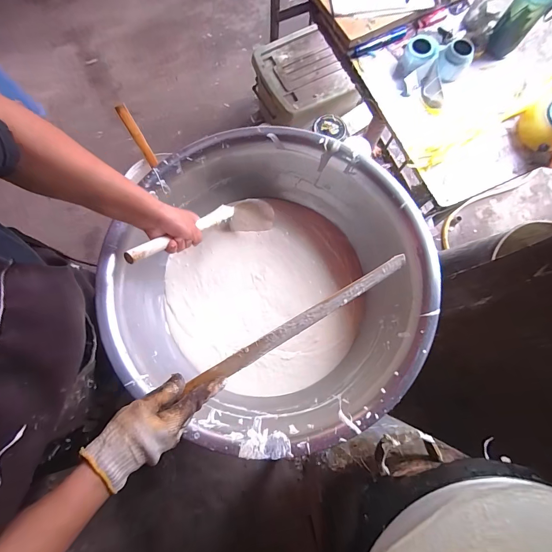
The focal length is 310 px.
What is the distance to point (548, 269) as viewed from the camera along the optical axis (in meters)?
0.676

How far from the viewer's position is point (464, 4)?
84.3 centimetres

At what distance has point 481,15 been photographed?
2.662ft

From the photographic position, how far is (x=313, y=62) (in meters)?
1.242

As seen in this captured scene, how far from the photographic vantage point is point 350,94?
1.271 meters

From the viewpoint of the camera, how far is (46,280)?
0.270 m

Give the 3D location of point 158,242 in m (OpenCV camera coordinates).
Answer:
(-0.185, -0.051, 0.478)

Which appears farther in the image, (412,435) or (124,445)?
(412,435)

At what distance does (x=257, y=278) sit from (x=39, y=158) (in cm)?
42.4

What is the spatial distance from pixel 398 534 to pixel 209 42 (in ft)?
6.292

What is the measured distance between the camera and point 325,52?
123.4 cm

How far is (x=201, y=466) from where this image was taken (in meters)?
1.112

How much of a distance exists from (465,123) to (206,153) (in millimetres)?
581

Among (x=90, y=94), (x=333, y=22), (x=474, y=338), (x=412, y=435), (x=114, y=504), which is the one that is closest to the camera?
(x=412, y=435)

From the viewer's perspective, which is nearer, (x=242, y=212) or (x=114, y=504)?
(x=242, y=212)

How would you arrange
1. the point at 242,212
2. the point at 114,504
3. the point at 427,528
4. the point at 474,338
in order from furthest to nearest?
the point at 114,504 > the point at 474,338 > the point at 242,212 > the point at 427,528

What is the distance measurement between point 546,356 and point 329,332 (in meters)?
0.598

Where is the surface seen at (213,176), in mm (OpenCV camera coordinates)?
(-133, -203, 646)

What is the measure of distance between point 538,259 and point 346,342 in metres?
0.425

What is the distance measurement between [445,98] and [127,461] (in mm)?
936

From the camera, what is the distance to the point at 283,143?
60.7cm

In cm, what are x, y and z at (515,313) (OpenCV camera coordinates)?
(62.8, 10.1, 84.9)

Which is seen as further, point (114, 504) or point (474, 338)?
point (114, 504)
